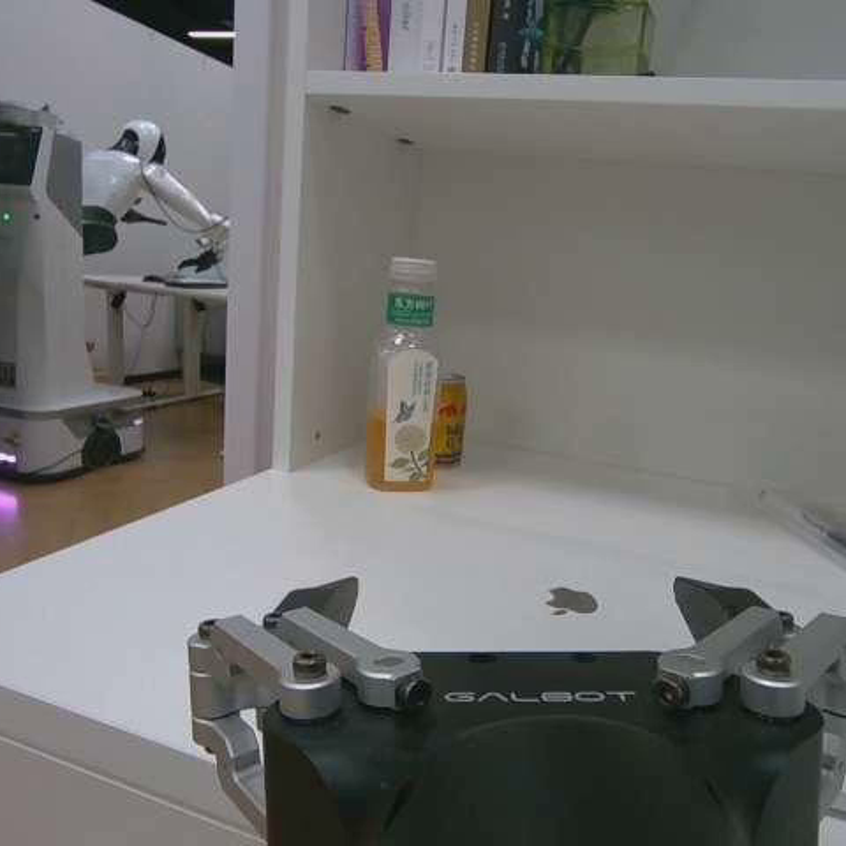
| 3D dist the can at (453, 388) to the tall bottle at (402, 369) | 106 mm |
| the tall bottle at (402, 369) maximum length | 202 mm |
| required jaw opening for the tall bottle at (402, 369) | 57 mm |
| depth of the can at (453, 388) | 689 mm |
